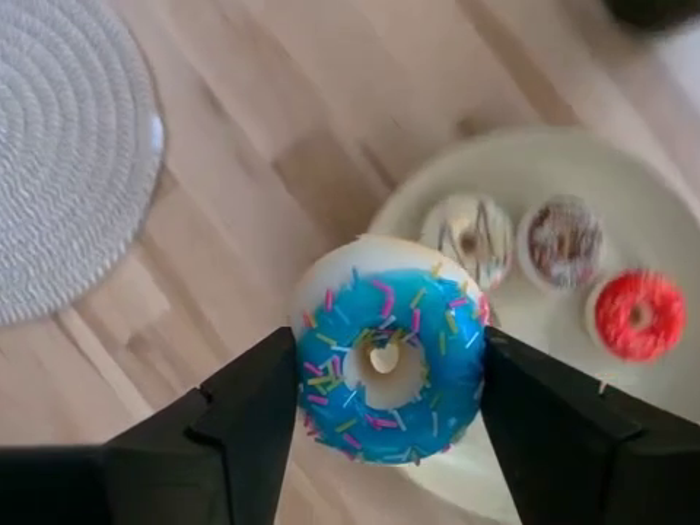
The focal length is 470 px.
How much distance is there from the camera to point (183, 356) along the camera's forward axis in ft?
0.854

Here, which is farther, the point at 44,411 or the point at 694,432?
the point at 44,411

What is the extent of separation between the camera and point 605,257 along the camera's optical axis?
0.267 meters

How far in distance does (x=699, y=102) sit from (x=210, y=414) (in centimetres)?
32.4

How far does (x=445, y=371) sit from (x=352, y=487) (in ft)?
0.705

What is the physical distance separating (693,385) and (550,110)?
0.174 meters

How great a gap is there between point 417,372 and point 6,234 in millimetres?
248

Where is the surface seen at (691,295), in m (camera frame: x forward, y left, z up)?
(0.259, -0.188, -0.018)

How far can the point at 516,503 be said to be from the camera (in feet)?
0.280

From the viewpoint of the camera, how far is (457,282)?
0.097 meters

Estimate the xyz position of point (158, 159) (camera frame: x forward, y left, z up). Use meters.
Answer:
(0.252, 0.102, 0.055)

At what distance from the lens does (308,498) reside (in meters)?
0.278

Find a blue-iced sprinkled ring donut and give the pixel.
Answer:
(391, 359)

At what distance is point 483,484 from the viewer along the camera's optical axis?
269 millimetres

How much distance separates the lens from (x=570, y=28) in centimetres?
26.8

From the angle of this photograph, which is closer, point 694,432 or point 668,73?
point 694,432

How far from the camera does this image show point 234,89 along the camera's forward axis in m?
0.256
